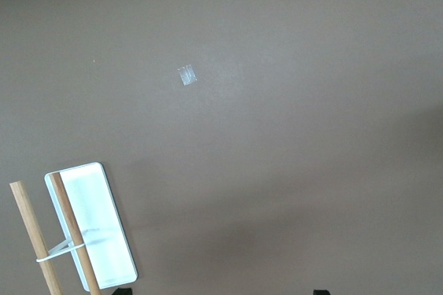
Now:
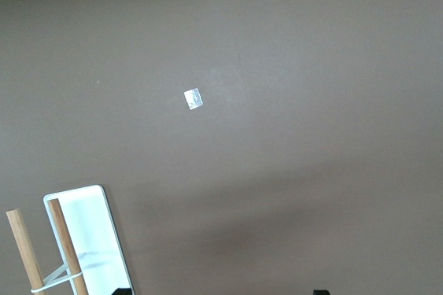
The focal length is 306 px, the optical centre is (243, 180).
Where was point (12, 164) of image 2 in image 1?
[13, 144]
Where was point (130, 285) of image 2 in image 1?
[131, 262]
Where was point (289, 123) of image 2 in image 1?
[280, 97]
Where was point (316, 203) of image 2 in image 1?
[309, 174]
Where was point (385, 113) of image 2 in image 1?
[373, 84]
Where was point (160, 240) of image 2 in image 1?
[160, 215]
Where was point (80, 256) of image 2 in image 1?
[82, 232]
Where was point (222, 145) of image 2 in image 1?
[216, 120]
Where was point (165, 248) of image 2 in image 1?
[164, 222]
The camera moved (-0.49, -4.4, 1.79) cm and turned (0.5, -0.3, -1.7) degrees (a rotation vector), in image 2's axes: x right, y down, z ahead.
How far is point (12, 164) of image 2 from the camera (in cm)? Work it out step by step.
Same point in image 1: (13, 144)
Lens distortion: small
Without the rotation = (13, 144) rotated by (-0.5, 0.3, 1.7) degrees = (17, 140)
Shift in y = 140 - 164 = -24 px
Pixels from centre = 140 - 180 = -40 px
Depth = (focal length * move down - pixels from centre * move ahead) / shift = (306 * (-4.4) - (-40) * 1.79) / (-24) = (-1346.4 - (-71.6)) / (-24) = -1274.8 / (-24) = 53.1 cm
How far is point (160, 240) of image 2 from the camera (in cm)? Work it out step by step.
Same point in image 1: (160, 215)
Lens distortion: small
Without the rotation = (160, 215) rotated by (-0.5, 0.3, 1.7) degrees = (161, 215)
Shift in y = 215 - 240 = -25 px
Pixels from centre = 215 - 180 = 35 px
Depth = (focal length * move down - pixels from centre * move ahead) / shift = (306 * (-4.4) - 35 * 1.79) / (-25) = (-1346.4 - 62.65) / (-25) = -1409.05 / (-25) = 56.4 cm
